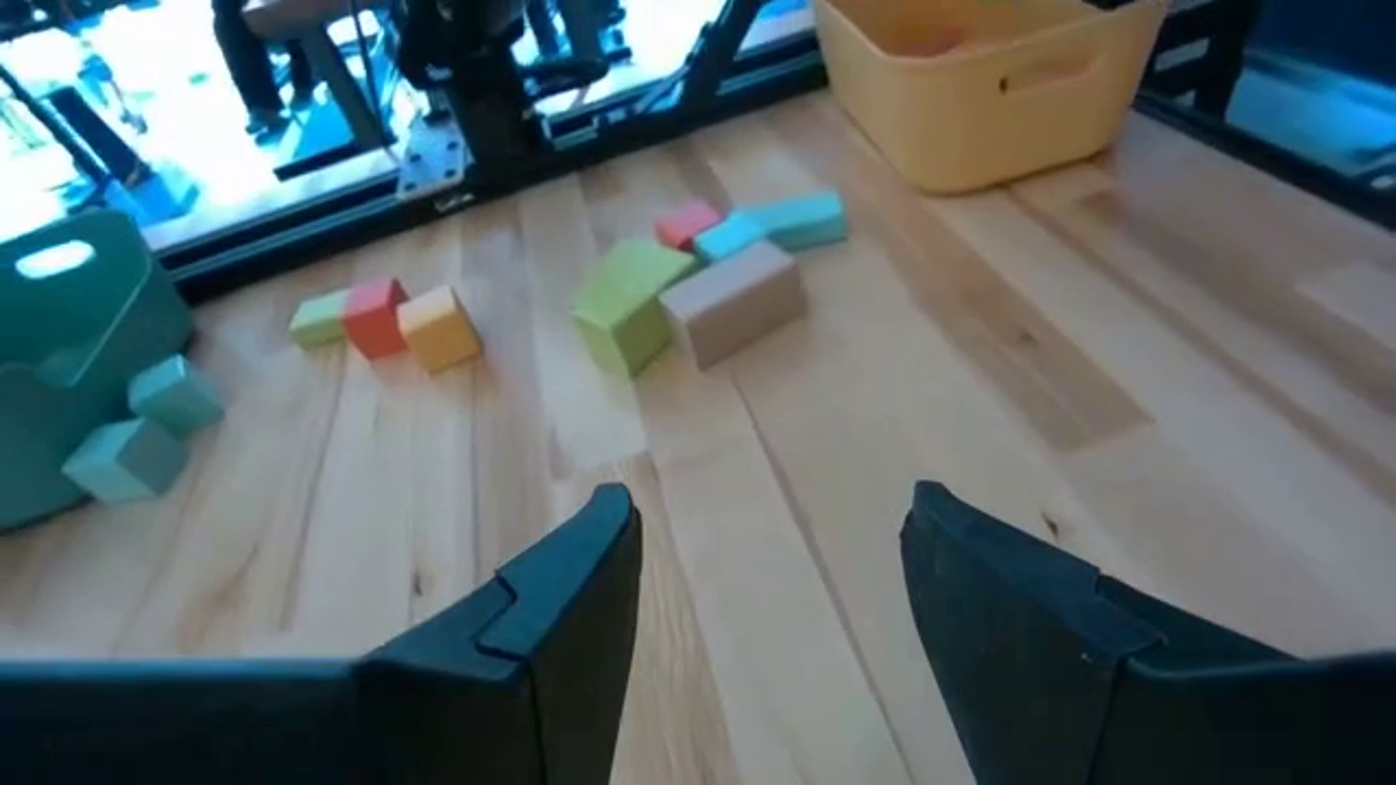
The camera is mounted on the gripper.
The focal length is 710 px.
the spot where the red block near <371, 312> is: what camera-relative move (left/right, up/down, forward/back) gets the blue block near <801, 221> there?
Answer: left by 23.1 centimeters; down by 4.7 centimeters; forward by 0.8 centimeters
Moving the beige block near <733, 302> toward the teal block near <123, 467>: is that a move to the left or to the right in this view?
Answer: left
In the image, to move the teal block near <123, 467> to the red block near <371, 312>, is the direction down or up?
Answer: up
In the photo, compared with the teal block near <123, 467>, is the beige block near <733, 302> down or up?
Answer: up
Hey, quick question: would the beige block near <733, 302> be narrow enough for the gripper if the fingers open to 7.9 centimeters?
Answer: yes
Is the teal block near <123, 467> narrower than 10 centimeters or not?
Answer: yes
